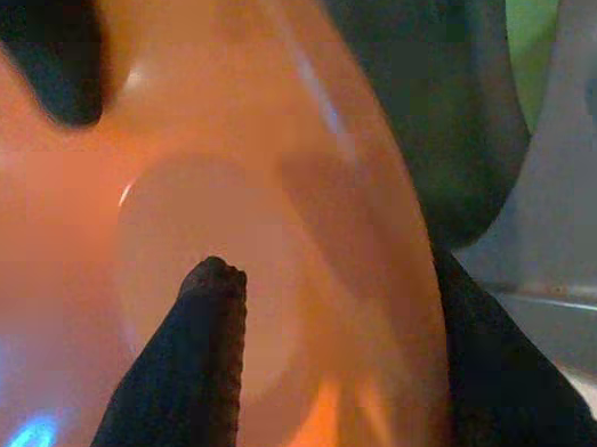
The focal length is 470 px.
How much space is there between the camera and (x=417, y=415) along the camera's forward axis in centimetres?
6.4

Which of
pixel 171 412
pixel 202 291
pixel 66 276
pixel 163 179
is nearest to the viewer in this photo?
pixel 171 412

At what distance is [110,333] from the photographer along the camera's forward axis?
0.633ft

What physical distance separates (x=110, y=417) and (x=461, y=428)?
48 millimetres

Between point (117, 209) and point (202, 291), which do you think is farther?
point (117, 209)

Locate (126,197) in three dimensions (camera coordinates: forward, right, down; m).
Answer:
(0.174, -0.066, -0.010)

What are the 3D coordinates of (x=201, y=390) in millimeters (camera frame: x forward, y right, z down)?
(62, -13, 23)

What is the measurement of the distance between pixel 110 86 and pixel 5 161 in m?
0.07

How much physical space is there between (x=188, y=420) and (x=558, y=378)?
1.93 inches

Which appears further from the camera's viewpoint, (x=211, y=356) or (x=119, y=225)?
(x=119, y=225)

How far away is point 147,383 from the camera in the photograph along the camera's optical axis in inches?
2.48

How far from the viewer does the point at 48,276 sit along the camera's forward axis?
7.48 inches

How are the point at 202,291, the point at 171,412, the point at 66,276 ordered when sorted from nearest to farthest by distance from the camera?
the point at 171,412, the point at 202,291, the point at 66,276

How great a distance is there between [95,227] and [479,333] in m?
0.16

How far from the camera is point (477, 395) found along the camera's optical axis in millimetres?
61

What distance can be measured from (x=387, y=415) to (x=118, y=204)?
0.474 ft

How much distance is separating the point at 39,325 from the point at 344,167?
176mm

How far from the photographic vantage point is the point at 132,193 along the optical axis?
6.77 inches

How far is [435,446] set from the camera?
0.06 metres

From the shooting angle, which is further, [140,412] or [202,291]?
[202,291]

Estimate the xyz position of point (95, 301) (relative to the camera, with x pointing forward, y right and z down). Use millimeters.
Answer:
(193, -87, 34)

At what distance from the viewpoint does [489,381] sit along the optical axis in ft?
0.20

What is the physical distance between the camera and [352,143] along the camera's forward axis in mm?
65
